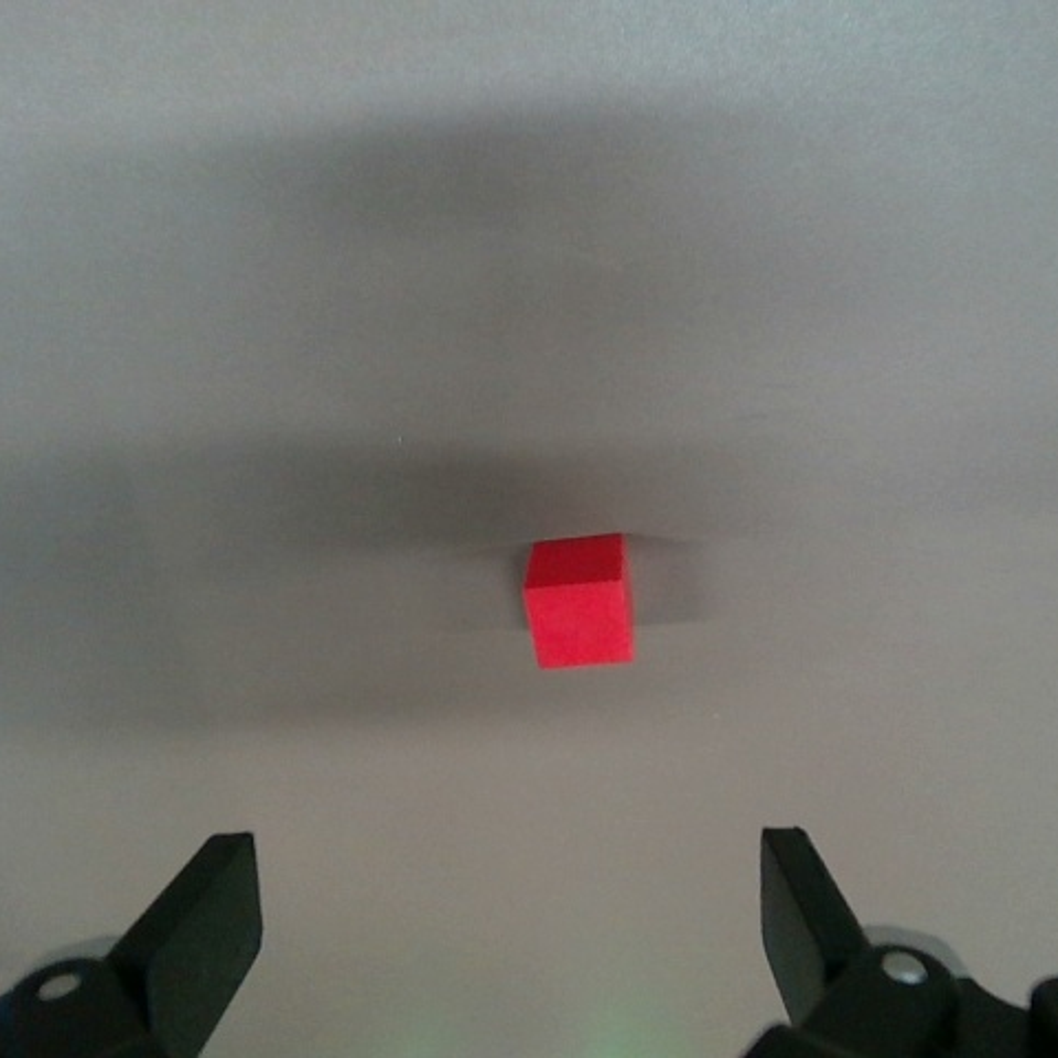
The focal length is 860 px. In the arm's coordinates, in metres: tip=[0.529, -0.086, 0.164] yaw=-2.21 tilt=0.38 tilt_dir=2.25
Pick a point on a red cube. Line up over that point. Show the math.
Red cube: pixel (578, 578)
Spot straight below the gripper: (577, 478)
Error right in the image: about 0.003 m
Error up in the image: about -0.025 m
Image right, in the arm's axes = (cos(yaw), sin(yaw)) = (cos(-2.21), sin(-2.21)) = (-0.597, -0.803)
Image up, in the arm's axes = (-sin(yaw), cos(yaw)) = (0.803, -0.597)
Move = error right * image right + error up * image up = 0.003 * (-0.597, -0.803) + (-0.025) * (0.803, -0.597) = (-0.022, 0.013) m
Goal = tip + move = (0.529, -0.086) + (-0.022, 0.013) = (0.507, -0.073) m
Distance to move = sqrt((-0.022)^2 + 0.013^2) = 0.026 m
Lined up before moving (within 0.02 m)? 0.026 >= 0.02, so no
